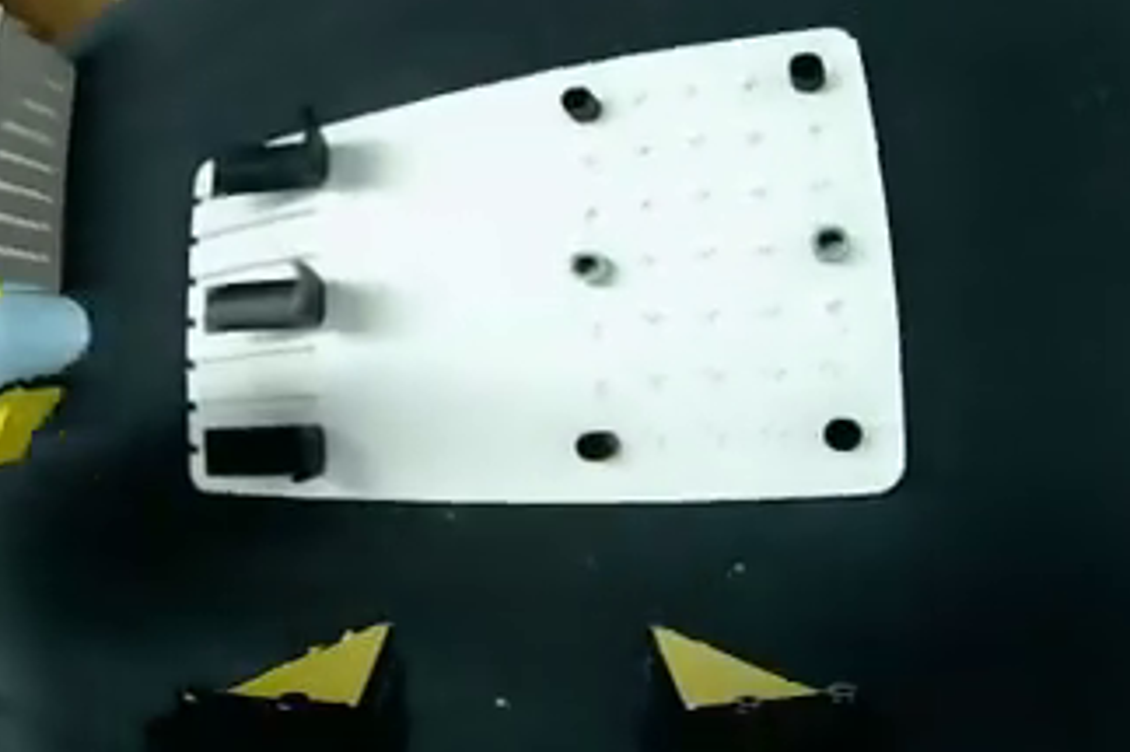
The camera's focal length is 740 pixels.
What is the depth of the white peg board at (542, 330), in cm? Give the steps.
Real size ≈ 15.6 cm
Edge pixels: (531, 78), (550, 500)
Size in the image = √((550 − 531)² + (500 − 78)²) = 422 px
Depth = focal length × real size ÷ size in the image = 740 × 15.6 ÷ 422 = 27.4 cm
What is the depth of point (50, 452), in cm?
39.3
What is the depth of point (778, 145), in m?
0.229
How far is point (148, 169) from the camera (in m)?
0.369
